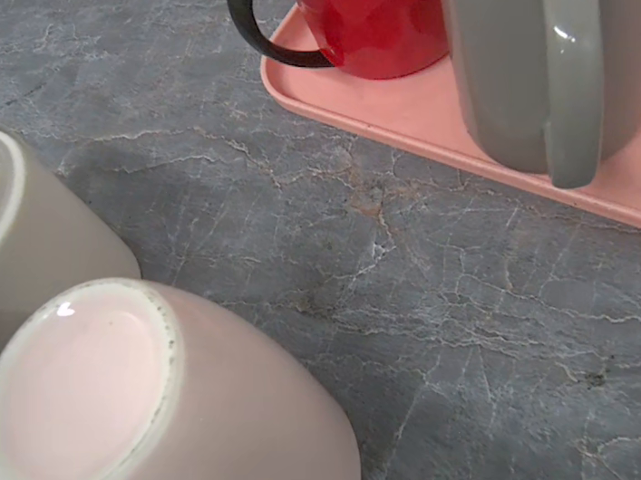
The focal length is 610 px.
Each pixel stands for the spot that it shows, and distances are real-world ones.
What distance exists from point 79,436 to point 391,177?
0.177 m

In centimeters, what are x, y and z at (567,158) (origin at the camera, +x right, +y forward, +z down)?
(7.3, 17.9, -2.2)

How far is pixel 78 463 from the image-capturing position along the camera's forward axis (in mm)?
134

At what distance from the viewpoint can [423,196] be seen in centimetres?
26.6

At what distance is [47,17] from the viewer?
1.428 feet

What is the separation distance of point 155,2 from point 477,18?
0.265 m

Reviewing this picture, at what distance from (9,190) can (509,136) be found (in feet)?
0.609

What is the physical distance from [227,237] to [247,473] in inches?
6.00

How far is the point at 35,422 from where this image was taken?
143mm

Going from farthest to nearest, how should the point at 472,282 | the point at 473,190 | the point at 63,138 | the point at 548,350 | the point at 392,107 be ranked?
the point at 63,138 > the point at 392,107 > the point at 473,190 > the point at 472,282 > the point at 548,350

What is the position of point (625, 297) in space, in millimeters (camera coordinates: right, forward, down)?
(111, 216, 20)

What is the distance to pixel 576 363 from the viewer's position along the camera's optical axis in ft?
0.689

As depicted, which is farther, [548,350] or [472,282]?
[472,282]

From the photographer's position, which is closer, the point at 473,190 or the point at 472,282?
the point at 472,282

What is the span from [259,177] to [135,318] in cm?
16.0

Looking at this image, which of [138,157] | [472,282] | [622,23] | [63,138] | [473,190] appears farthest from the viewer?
[63,138]

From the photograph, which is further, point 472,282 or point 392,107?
point 392,107

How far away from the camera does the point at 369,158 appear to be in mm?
286

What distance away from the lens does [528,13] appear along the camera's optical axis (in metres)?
0.186

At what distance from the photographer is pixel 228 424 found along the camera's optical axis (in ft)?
0.474

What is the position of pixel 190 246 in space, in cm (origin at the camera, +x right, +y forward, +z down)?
(-6.0, 29.4, 0.4)

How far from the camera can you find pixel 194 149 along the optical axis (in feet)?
1.070

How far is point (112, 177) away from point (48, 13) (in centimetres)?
17.1
